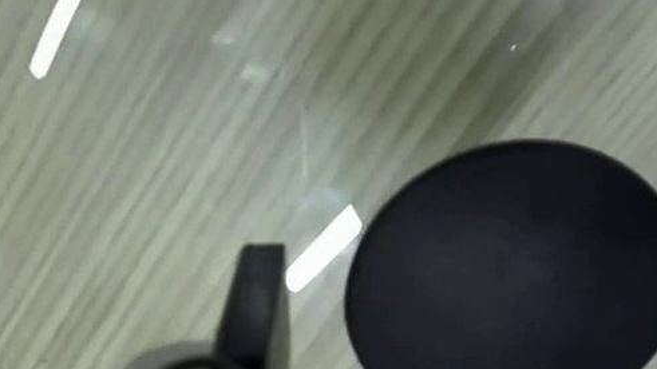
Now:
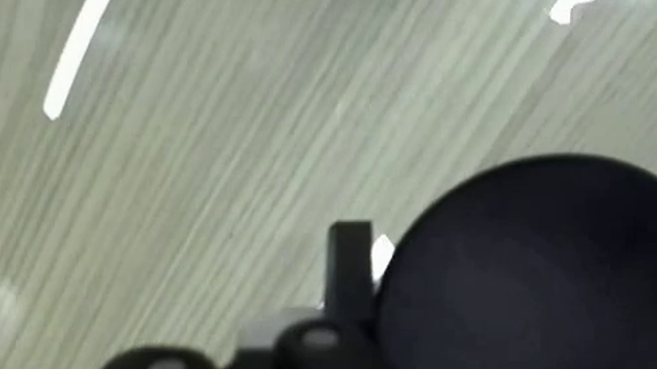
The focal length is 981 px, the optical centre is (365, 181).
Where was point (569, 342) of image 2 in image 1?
moved
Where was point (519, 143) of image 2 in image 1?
hidden
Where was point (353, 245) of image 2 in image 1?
on the gripper
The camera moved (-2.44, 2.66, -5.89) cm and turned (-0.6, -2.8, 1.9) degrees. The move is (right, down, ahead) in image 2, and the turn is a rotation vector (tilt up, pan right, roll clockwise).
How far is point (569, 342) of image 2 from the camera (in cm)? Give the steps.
Match in image 1: it moved, so can't triangulate
Estimated depth ≈ 15.5 cm
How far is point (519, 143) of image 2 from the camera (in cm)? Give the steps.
Match in image 1: hidden, so can't triangulate
Estimated depth ≈ 30.2 cm
